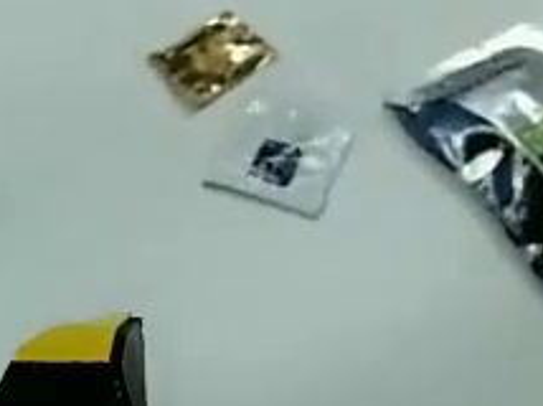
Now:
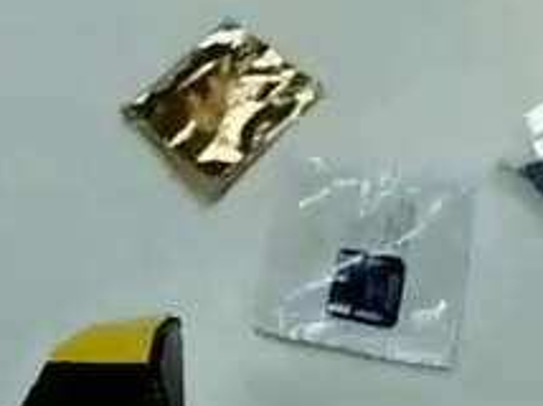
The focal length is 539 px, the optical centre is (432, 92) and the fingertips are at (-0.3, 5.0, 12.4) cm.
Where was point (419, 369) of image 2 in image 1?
[297, 212]
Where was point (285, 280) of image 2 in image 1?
[227, 155]
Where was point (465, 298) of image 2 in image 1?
[337, 176]
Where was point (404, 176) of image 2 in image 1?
[315, 102]
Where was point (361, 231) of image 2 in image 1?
[280, 131]
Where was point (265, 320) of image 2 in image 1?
[210, 176]
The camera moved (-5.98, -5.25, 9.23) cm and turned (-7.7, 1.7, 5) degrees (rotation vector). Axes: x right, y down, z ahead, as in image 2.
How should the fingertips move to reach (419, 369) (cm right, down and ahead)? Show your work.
Match in image 1: (297, 212)
Lens distortion: too large to triangulate
Depth ≈ 14.2 cm
Right of the camera ≈ -0.4 cm
Down from the camera ≈ 8.1 cm
Offset = (right, down, depth) - fingertips = (-0.4, 8.1, 14.2) - (-0.3, 5.0, 12.4) = (-0.1, 3.1, 1.8) cm
Would the fingertips close on that exact spot? no
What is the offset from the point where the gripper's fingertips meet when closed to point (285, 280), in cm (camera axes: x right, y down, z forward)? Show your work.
Match in image 1: (227, 155)
Lens distortion: large, but it mostly cancels out here
With the camera's turn undone = (227, 155) rotated by (7.7, -1.7, -5) degrees = (214, 101)
Parallax in y = 101 - 280 = -179 px
Pixels from centre = 101 - 92 = 9 px
Depth = (focal length · move down - pixels from centre · move ahead) / parallax = (539 · (-5.25) - 9 · 9.23) / (-179) = (-2829.75 - 83.07) / (-179) = -2912.82 / (-179) = 16.3 cm
Right of the camera ≈ -4.8 cm
Down from the camera ≈ 6.1 cm
Offset = (right, down, depth) - fingertips = (-4.8, 6.1, 16.3) - (-0.3, 5.0, 12.4) = (-4.5, 1.1, 3.9) cm
Would the fingertips close on that exact spot? no
